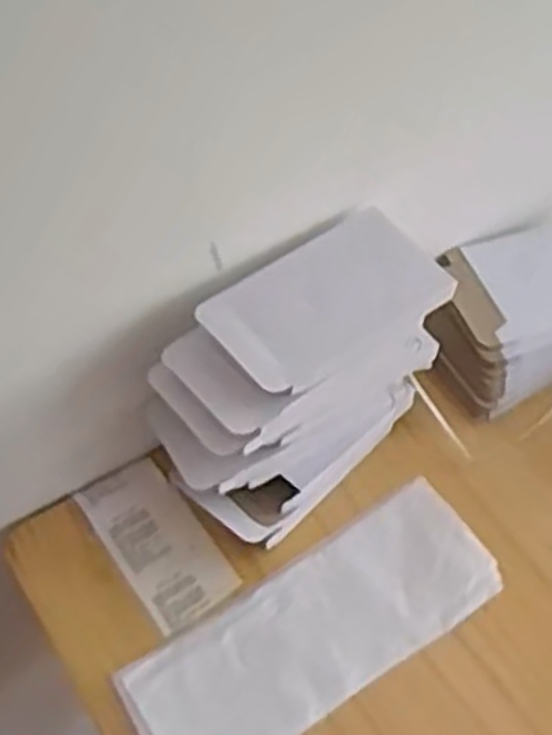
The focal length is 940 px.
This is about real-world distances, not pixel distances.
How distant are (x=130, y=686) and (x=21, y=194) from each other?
11.96 inches

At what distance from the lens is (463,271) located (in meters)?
0.737

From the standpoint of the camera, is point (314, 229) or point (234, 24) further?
point (314, 229)

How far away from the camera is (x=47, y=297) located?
0.538 metres

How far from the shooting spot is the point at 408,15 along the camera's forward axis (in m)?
0.561

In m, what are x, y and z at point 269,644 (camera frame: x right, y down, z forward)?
(-0.003, 0.174, 0.617)

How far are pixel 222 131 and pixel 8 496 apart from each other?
276 millimetres

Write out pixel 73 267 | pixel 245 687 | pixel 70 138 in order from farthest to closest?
pixel 245 687 > pixel 73 267 > pixel 70 138

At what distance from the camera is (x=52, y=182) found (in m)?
0.492

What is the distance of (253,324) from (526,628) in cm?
27.0

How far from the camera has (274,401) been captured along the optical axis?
0.552 meters

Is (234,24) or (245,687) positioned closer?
(234,24)

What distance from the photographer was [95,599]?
2.084ft

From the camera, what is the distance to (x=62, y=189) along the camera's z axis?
0.500 m

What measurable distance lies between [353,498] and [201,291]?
189 mm

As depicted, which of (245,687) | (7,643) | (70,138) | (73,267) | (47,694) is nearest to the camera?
(70,138)

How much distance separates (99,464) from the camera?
0.666 m

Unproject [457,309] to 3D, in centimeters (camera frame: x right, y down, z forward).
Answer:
(13.7, -4.4, 70.5)

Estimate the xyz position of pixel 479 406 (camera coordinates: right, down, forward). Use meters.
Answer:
(0.153, 0.029, 0.704)

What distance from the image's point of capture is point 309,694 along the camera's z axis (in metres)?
0.602

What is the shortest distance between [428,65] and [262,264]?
0.169 meters

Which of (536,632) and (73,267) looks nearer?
(73,267)

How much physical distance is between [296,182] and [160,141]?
104mm
